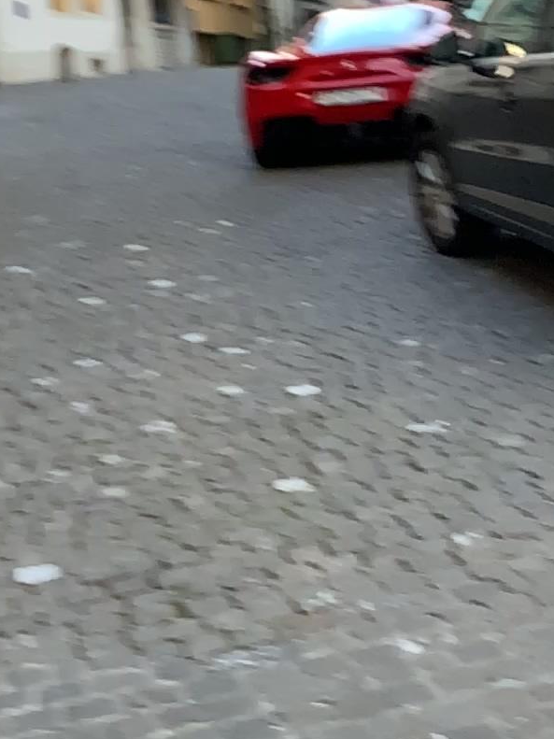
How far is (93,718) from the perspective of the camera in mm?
3032

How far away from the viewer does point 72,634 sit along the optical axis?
3449mm

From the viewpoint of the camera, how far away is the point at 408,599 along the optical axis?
11.5 ft

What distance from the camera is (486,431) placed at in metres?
4.76

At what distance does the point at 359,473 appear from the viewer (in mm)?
4470
